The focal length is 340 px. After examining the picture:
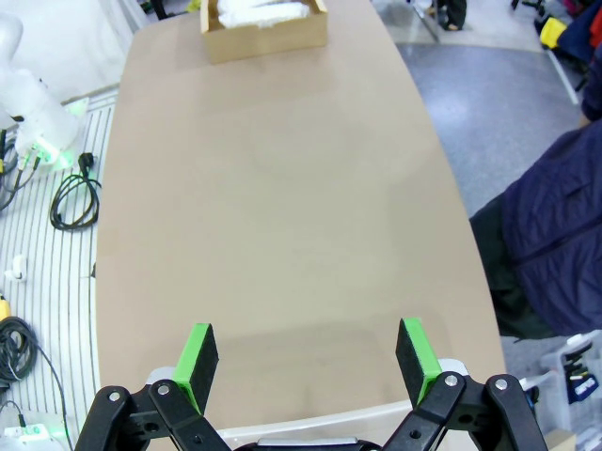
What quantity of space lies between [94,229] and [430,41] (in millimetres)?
2197

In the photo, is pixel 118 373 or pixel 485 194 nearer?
pixel 118 373

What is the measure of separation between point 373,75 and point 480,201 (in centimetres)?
115.0

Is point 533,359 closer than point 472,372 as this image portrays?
No

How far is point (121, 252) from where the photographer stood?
0.495 meters

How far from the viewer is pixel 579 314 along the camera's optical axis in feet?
1.479

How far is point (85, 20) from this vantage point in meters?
1.254

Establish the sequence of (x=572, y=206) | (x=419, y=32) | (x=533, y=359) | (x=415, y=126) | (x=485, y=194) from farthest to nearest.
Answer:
(x=419, y=32) → (x=485, y=194) → (x=533, y=359) → (x=415, y=126) → (x=572, y=206)

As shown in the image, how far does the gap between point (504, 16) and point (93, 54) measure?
3.072 metres

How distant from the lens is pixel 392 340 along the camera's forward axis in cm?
43.3

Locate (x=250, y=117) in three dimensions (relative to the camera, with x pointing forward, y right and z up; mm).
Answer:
(572, -88, 200)

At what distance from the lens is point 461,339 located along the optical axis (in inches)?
16.80

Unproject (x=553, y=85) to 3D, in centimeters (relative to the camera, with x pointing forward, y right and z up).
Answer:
(181.7, 181.4, 105.4)

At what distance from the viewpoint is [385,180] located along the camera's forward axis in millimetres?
518

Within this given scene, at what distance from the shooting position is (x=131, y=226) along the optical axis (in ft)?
1.671

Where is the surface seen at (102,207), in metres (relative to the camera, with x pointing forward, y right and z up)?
(0.525, -0.344, 0.044)

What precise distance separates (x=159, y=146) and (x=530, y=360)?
160.7 centimetres

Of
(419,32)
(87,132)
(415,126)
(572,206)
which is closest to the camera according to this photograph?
(572,206)

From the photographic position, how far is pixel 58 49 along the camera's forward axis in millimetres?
1333

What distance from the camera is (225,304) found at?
46.0 cm

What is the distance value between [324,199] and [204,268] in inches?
8.03

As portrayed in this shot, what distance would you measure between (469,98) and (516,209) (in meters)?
1.503

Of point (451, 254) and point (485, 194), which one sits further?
point (485, 194)
